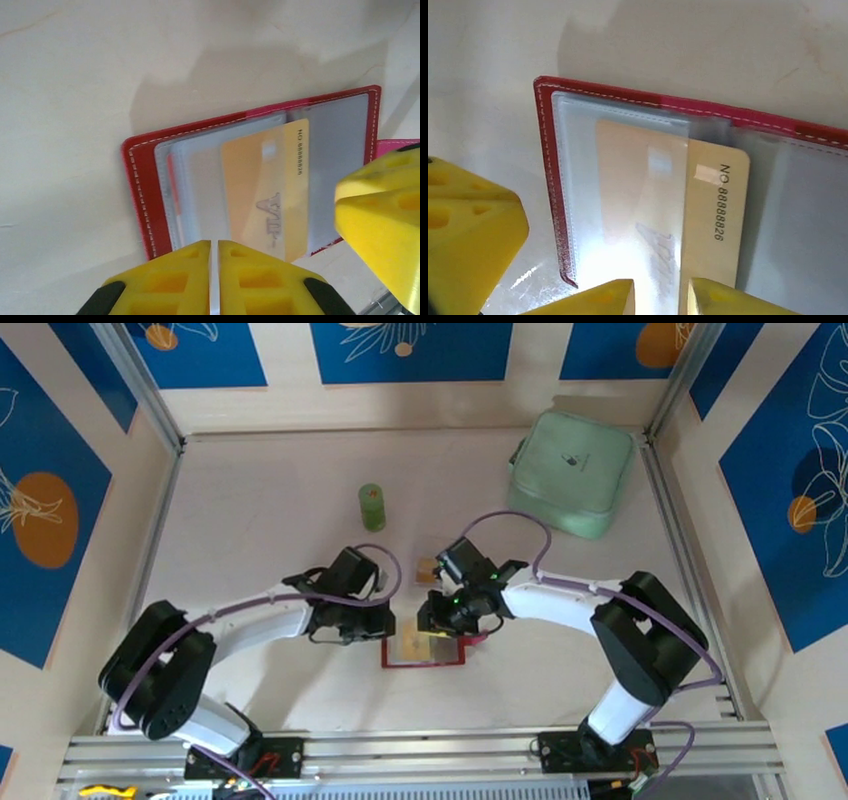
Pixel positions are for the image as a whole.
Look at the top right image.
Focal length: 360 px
**Question:** Depth to the orange-yellow credit card at <719, 215>, please. Measure in centimeters.
**Answer:** ~10.4 cm

**Question:** How far does the point at <432, 39> lie from the point of view of this shot, in centimeters?
**Answer:** ~19.5 cm

**Question:** Work out which of the point at <676, 208> and the point at <837, 171> is closer to the camera.
**Answer:** The point at <837, 171>

**Question:** How far does the camera sit from the point at <646, 260>, in centimeters?
**Answer:** ~12.7 cm

**Question:** How far back from the lens is the point at <439, 104>, in centimeters?
**Answer:** ~21.6 cm

